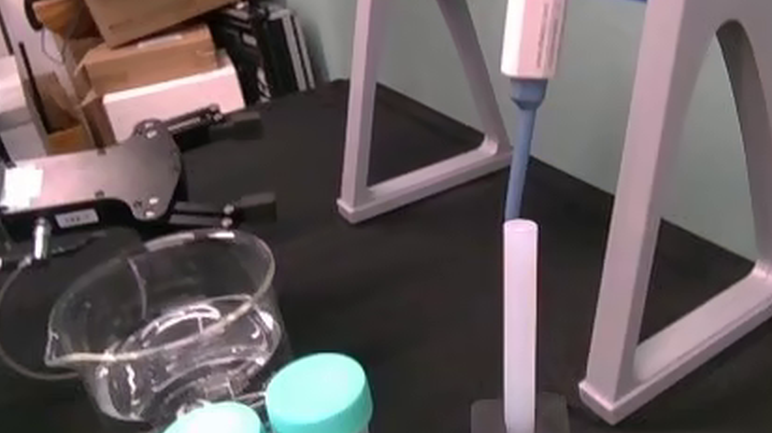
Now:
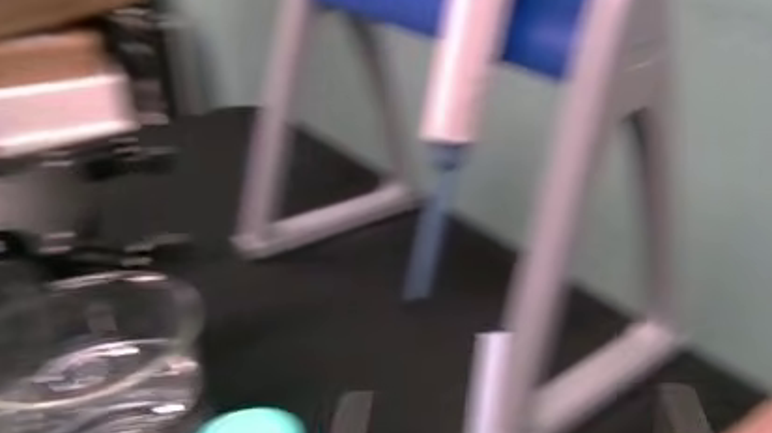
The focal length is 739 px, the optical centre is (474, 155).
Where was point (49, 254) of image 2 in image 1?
[143, 220]
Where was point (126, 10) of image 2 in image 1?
[234, 6]
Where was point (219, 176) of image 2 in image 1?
[316, 147]
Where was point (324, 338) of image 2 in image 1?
[418, 297]
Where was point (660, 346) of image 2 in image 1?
out of view
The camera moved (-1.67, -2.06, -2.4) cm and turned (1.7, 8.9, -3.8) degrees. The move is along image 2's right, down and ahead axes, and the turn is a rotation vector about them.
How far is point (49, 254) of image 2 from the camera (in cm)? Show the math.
Same point in image 1: (143, 220)
Lens distortion: small
Corrected for the turn = (143, 220) rotated by (-1.7, -8.9, 3.8) degrees = (-12, 221)
Disparity in x = -12 − 49 = -61 px
Pixels from centre = -12 − 474 = -486 px
Depth = (focal length × move right − pixels from centre × move ahead) / disparity = (739 × (-1.67) − (-486) × (-2.4)) / (-61) = (-1234.13 − 1166.4) / (-61) = -2400.53 / (-61) = 39.4 cm
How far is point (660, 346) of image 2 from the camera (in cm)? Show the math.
Same point in image 1: out of view, so can't triangulate
Depth by eye ≈ 47.3 cm
